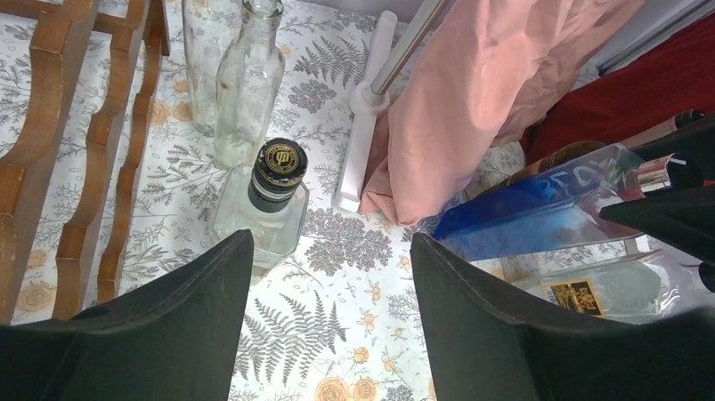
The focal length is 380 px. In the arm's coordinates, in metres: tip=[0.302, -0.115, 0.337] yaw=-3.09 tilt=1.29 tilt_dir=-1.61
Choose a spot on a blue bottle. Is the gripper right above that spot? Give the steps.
Blue bottle: at (538, 216)
Going straight down, the gripper lands at: (248, 314)
Error right in the image ≈ 0.244 m
Error up in the image ≈ 0.080 m
Image right, in the arm's axes = (cos(yaw), sin(yaw)) = (cos(-3.09), sin(-3.09)) = (-0.999, -0.052)
Image up, in the arm's axes = (-sin(yaw), cos(yaw)) = (0.052, -0.999)
Move = error right * image right + error up * image up = 0.244 * (-0.999, -0.052) + 0.080 * (0.052, -0.999) = (-0.240, -0.093) m
New position = tip + move = (0.302, -0.115) + (-0.240, -0.093) = (0.062, -0.208) m
Distance to move = sqrt((-0.240)^2 + (-0.093)^2) = 0.257 m
Lined up (within 0.02 m)? 0.257 >= 0.02, so no
